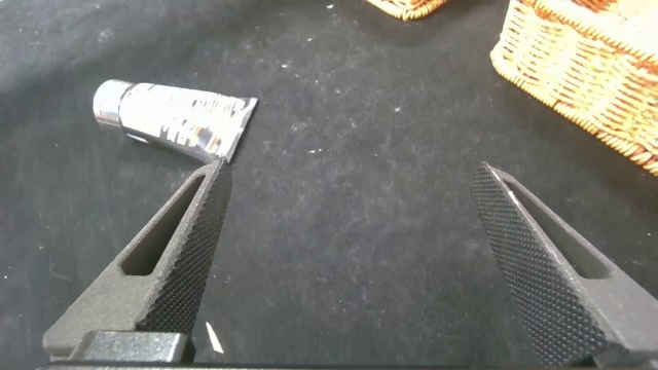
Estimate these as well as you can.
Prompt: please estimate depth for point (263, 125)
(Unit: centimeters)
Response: Somewhere near 28.8 cm.

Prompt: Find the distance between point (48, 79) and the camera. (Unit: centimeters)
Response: 39.9 cm.

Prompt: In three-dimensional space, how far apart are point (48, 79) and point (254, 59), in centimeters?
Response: Around 27.3 cm.

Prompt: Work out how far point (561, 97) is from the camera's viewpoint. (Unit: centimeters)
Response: Somewhere near 22.2 cm.

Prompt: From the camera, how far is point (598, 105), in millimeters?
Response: 203 mm from the camera.

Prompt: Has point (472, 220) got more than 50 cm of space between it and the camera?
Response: No

